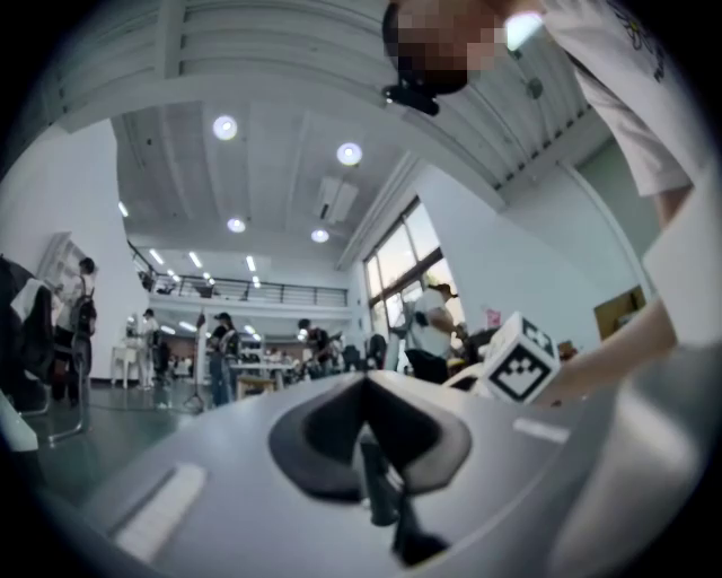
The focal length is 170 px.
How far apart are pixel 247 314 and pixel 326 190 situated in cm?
464.3

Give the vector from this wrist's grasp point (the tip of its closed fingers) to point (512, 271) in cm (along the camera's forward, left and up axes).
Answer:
(168.8, -197.0, 29.2)

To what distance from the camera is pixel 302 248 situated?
22.062ft

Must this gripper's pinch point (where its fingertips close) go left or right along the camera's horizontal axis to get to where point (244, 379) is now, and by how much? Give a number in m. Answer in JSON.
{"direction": "left", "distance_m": 0.818}

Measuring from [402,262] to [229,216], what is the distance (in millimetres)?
6645

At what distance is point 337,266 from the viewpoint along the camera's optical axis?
711.6 centimetres

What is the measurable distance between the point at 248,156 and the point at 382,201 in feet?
13.692

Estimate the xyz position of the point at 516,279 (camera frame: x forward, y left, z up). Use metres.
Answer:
(1.755, -1.992, 0.132)

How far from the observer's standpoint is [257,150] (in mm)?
3502

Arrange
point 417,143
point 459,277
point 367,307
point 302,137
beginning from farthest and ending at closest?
1. point 367,307
2. point 302,137
3. point 459,277
4. point 417,143

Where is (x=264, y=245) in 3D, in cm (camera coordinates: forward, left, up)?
(605.7, 390.4, 175.1)

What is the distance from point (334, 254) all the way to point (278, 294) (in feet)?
9.547

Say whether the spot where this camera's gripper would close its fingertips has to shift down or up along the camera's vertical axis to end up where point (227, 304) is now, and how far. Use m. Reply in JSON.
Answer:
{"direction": "down", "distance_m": 0.434}

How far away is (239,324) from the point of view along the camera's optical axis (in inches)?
232.62

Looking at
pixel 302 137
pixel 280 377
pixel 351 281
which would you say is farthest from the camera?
pixel 351 281

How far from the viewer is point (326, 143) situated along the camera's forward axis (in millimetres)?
3662

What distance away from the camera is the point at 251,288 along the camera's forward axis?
5.633 metres

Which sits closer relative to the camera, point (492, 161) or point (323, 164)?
point (492, 161)

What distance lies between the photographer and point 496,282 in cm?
199.9

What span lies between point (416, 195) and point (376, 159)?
1.615 m

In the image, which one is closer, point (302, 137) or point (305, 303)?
point (302, 137)

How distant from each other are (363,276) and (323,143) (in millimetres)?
4444

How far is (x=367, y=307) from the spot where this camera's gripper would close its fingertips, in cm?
568.4

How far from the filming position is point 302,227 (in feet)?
20.904

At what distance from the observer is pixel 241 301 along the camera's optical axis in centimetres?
492.2

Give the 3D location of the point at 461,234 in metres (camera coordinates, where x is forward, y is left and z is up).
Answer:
(2.529, -1.662, 0.930)
